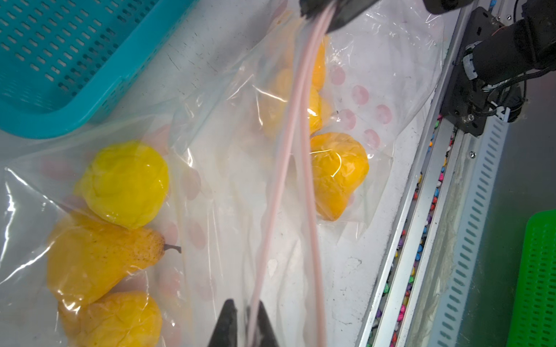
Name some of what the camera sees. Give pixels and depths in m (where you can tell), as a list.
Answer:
- speckled yellow-orange pear [100, 258]: 0.172 m
- round yellow fruit [127, 183]: 0.170 m
- clear zip-top bag [17, 202]

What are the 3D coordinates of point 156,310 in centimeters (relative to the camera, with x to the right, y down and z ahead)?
(-10.4, 10.9, 19.5)

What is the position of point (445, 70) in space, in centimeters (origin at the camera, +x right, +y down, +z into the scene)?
(25.2, -14.8, 40.9)

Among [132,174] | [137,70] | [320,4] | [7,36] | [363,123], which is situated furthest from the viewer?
[363,123]

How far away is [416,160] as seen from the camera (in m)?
0.366

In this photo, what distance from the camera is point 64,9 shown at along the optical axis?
226 mm

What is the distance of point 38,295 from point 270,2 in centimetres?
38.6

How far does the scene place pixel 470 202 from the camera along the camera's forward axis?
385 mm

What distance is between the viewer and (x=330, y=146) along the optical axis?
24.4cm

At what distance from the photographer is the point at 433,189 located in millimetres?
368

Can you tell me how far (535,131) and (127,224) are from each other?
2.006 feet

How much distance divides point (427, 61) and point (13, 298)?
559mm

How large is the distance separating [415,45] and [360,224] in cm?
26.9

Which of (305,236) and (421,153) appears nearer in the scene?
(305,236)

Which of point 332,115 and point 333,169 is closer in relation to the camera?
point 333,169

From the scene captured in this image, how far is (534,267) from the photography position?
14.72 inches

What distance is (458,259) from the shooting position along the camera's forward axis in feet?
1.189

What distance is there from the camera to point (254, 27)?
301 millimetres
